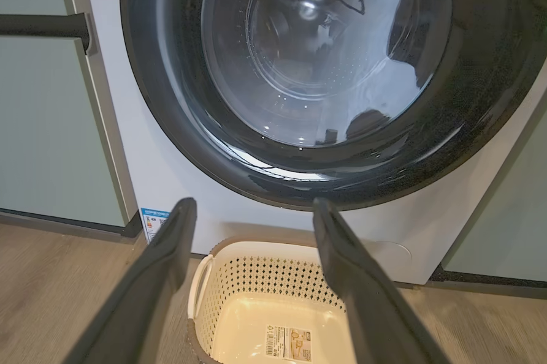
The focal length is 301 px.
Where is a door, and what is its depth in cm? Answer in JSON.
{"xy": [484, 92], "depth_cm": 33.0}
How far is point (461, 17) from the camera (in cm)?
30.4
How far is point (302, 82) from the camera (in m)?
0.412
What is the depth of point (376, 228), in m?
0.520
